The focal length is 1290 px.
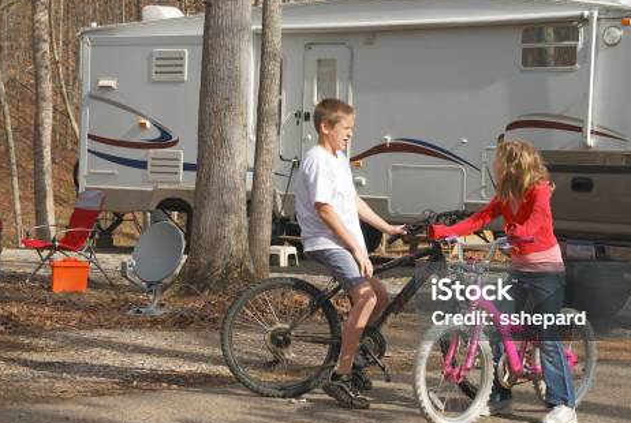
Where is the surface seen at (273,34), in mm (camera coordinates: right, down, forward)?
(-402, -1707, 12483)

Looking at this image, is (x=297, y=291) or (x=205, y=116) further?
(x=205, y=116)

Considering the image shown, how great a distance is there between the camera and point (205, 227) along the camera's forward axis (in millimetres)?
11443

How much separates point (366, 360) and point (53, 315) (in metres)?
4.47

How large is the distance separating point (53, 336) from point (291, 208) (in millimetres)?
6333

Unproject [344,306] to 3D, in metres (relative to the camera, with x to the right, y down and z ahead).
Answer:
(0.20, 0.66, 8.92)

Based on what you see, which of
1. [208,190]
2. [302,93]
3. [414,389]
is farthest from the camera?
[302,93]

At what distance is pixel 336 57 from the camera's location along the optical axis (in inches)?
604

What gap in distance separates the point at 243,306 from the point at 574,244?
4.12 meters

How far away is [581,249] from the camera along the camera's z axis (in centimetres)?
1020

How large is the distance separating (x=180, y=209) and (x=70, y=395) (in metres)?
9.46

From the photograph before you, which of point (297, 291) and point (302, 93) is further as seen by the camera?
point (302, 93)

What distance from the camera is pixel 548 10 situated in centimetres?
1372

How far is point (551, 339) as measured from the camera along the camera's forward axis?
21.4 feet

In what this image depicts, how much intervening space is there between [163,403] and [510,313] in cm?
190

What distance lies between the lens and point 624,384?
778 cm

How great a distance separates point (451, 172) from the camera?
14496 mm

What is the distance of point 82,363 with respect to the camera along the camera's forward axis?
836cm

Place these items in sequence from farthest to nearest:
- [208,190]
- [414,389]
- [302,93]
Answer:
[302,93], [208,190], [414,389]

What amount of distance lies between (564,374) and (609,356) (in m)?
2.57

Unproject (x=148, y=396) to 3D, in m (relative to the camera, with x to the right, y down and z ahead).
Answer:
(-0.92, 1.02, 7.12)

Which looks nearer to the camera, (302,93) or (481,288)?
(481,288)

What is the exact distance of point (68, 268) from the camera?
12.4m
